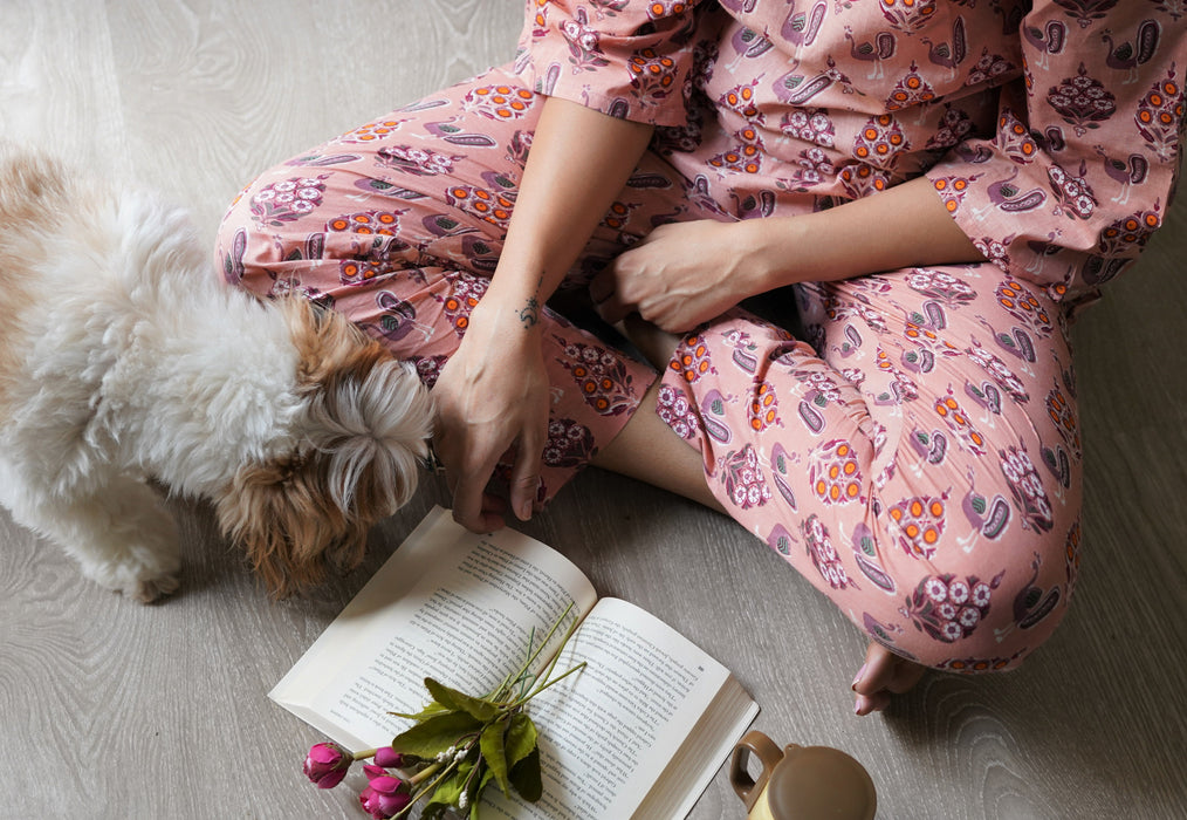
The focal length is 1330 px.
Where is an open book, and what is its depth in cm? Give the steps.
Pixel: (486, 636)
Edge pixels: (340, 614), (735, 739)
Size in pixels = sqrt((735 - 340)^2 + (739 - 614)^2) = 414 px
True size: about 25.3 cm
Depth = focal length * true size / size in pixels = 1330 * 25.3 / 414 = 81.3 cm
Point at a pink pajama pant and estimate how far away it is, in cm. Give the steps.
Pixel: (768, 414)
Edge pixels: (269, 170), (1077, 539)
Size in pixels = sqrt((1077 - 269)^2 + (539 - 170)^2) = 888 px
True size: about 53.0 cm
Depth = focal length * true size / size in pixels = 1330 * 53.0 / 888 = 79.4 cm
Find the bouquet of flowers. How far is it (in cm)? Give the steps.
Pixel: (451, 747)
Edge pixels: (323, 788), (584, 664)
Size in pixels = sqrt((584 - 323)^2 + (788 - 664)^2) = 289 px
True size: about 16.6 cm
Depth = focal length * true size / size in pixels = 1330 * 16.6 / 289 = 76.4 cm
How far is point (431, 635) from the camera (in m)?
0.811
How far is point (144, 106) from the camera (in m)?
1.071
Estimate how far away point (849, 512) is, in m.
0.751
